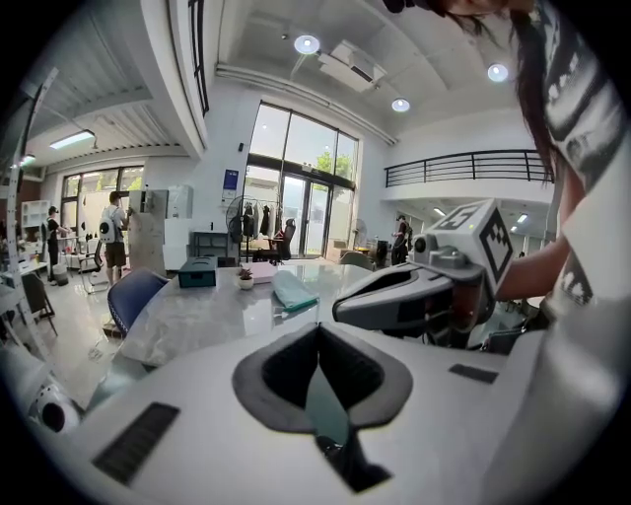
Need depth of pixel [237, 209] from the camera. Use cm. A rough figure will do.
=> It's roughly 296 centimeters from the lens.
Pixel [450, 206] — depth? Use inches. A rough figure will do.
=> Roughly 142 inches.
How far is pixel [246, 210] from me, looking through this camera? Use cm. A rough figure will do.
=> Somewhere near 300 centimeters.
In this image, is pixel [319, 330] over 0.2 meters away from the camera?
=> No
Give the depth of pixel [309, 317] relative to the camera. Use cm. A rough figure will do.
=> 43 centimeters from the camera.
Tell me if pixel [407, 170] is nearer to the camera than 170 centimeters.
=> No
